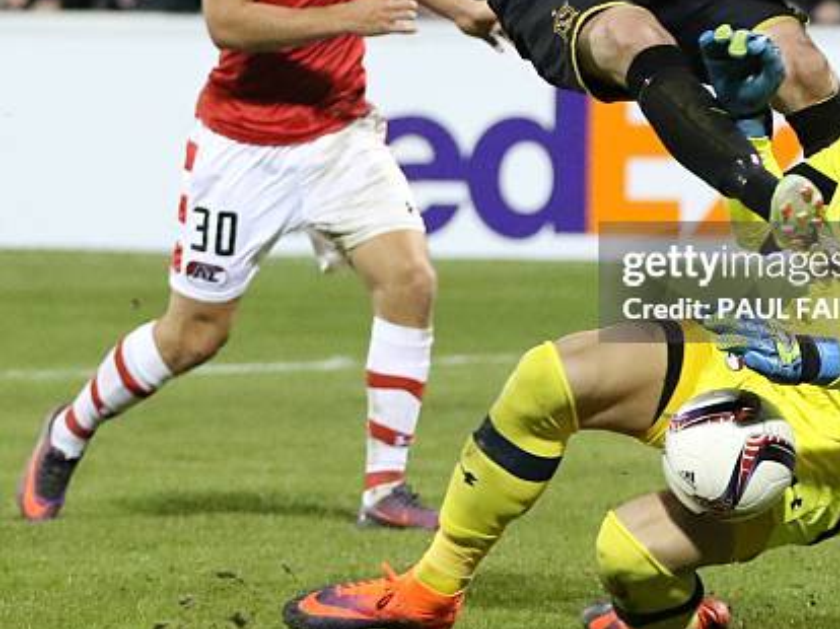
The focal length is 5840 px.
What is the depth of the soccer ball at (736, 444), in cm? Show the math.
Opposite edges: (661, 452), (795, 452)
True size ≈ 30.0 cm
Apparent size = 795 − 661 = 134 px
Distance from the camera = focal length × true size ÷ apparent size = 5840 × 30.0 ÷ 134 = 1307.5 cm
